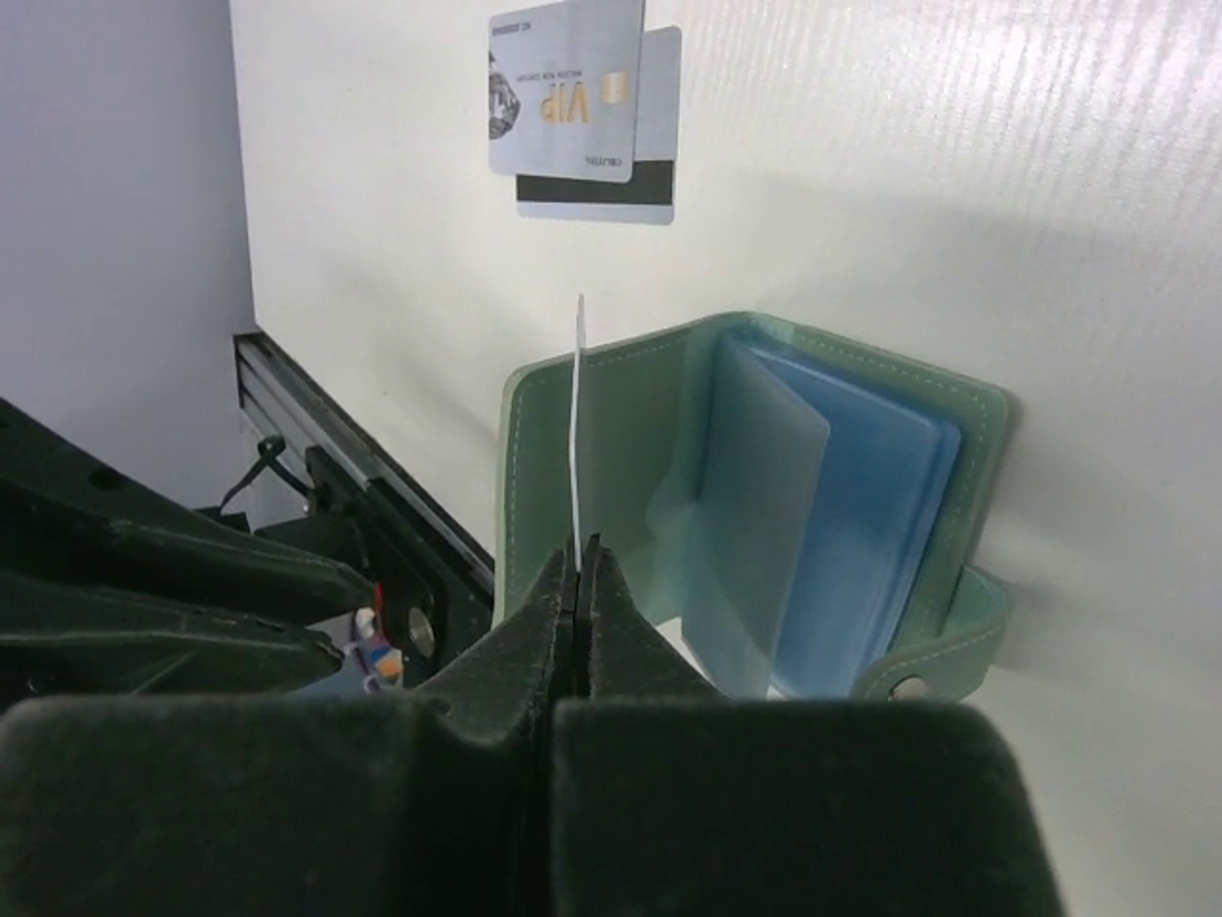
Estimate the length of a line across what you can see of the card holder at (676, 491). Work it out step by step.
True size: about 9.2 cm
Edge pixels: (600, 505), (984, 505)
Size in the image = 984 - 600 = 384 px
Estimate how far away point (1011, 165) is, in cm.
14.8
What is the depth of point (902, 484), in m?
0.165
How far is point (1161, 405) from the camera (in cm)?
13.7
